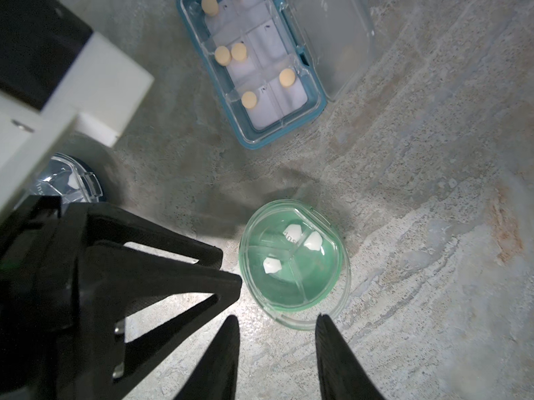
In the left-right direction, how far is the lid at (294,262) from the fingers in cm? Number only. Use signs: + is right. Answer: 1.6
Tool tip moves 14 centimetres along its heading. Still short of the lid at (294,262) afterwards? Answer: nope
